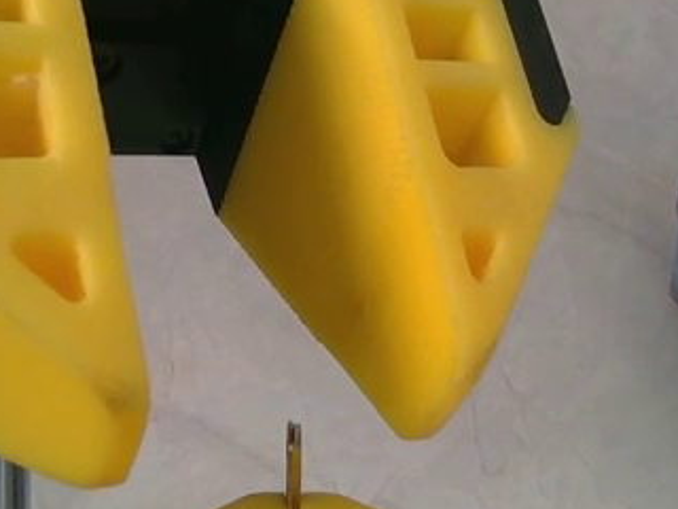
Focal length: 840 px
| the surface at (405, 285) distance from lens | 89 mm. |
| the surface at (253, 130) depth (from camera) | 123 mm. |
| measured depth of the surface at (600, 22) | 590 mm. |
| depth excess of the surface at (479, 187) over the surface at (117, 376) | 26 mm. |
